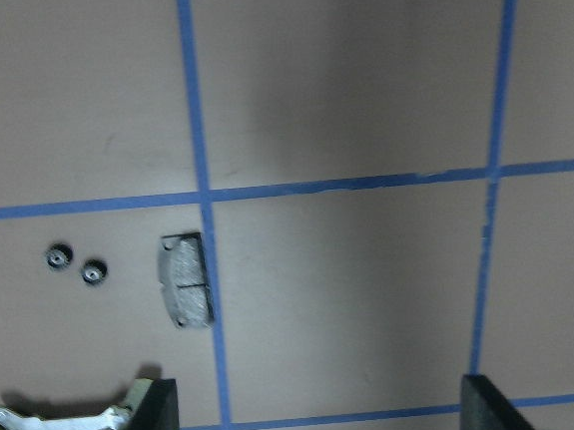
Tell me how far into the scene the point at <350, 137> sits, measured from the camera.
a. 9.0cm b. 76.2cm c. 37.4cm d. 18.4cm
c. 37.4cm
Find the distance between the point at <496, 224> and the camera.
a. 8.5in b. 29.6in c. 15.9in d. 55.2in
c. 15.9in
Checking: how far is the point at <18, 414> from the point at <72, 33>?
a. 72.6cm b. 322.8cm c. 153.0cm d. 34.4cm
d. 34.4cm
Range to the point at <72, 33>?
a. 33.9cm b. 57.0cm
a. 33.9cm
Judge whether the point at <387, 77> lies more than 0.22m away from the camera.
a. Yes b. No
a. Yes
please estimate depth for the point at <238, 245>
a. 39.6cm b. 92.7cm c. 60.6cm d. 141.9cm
a. 39.6cm
